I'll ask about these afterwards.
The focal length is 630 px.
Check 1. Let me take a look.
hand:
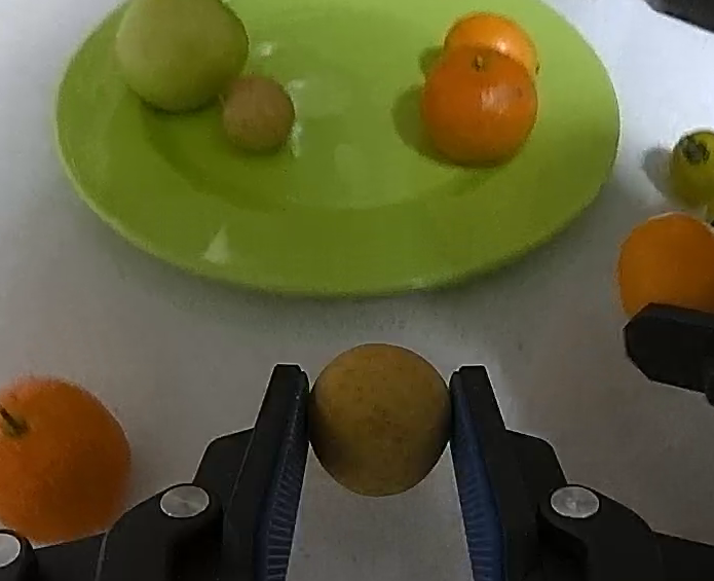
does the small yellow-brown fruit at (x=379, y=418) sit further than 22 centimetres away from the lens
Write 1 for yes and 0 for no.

0

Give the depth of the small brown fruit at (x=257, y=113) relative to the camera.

~20.4 centimetres

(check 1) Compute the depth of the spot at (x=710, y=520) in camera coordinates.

~15.0 centimetres

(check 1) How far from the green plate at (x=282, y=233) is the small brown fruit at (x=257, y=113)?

~4.6 centimetres

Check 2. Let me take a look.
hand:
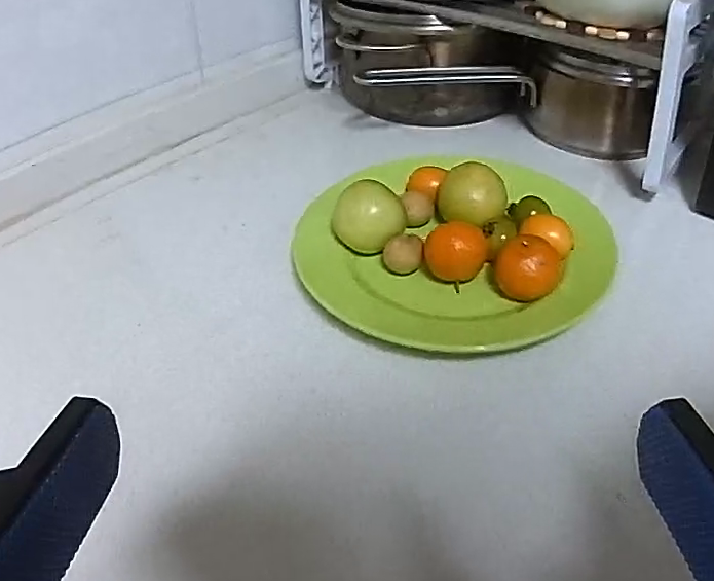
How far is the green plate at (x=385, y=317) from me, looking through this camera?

~37.3 centimetres

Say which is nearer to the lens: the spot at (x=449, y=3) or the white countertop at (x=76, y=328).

the white countertop at (x=76, y=328)

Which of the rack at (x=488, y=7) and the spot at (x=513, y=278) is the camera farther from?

the rack at (x=488, y=7)

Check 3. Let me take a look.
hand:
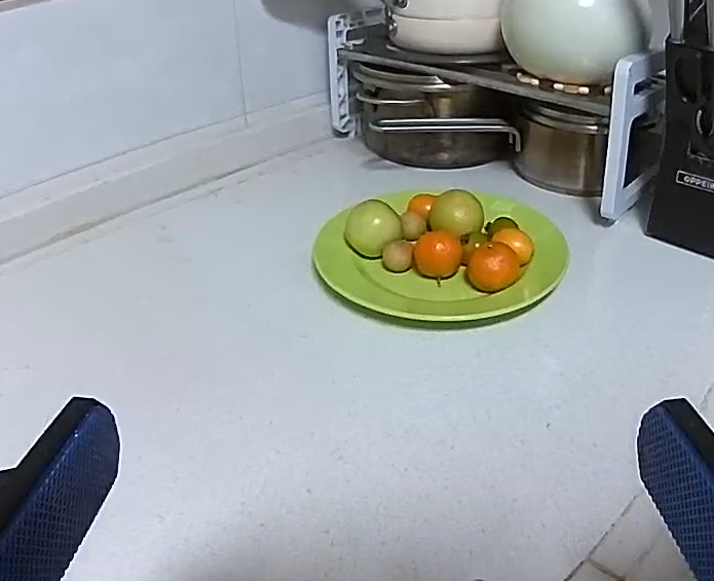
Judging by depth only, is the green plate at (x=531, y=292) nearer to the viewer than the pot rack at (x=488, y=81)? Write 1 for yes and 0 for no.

1

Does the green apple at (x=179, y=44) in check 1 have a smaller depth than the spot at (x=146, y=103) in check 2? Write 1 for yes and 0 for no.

1

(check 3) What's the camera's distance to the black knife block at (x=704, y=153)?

~50.4 centimetres

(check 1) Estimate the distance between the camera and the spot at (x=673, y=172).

~21.7 centimetres

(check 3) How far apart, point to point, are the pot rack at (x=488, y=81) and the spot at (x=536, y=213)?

~14.8 centimetres

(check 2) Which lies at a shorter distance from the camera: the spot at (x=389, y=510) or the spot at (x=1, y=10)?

the spot at (x=389, y=510)

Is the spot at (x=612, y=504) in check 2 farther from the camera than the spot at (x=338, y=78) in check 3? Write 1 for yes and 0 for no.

0

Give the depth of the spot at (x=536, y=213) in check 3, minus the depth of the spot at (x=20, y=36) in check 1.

30.6 centimetres

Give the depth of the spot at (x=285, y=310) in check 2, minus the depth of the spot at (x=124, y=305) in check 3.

-11.3 centimetres

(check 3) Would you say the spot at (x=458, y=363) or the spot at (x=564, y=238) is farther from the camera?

the spot at (x=564, y=238)

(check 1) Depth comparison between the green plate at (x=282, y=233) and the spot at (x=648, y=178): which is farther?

the spot at (x=648, y=178)

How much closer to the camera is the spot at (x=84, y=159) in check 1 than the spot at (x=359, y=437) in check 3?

19.2 centimetres

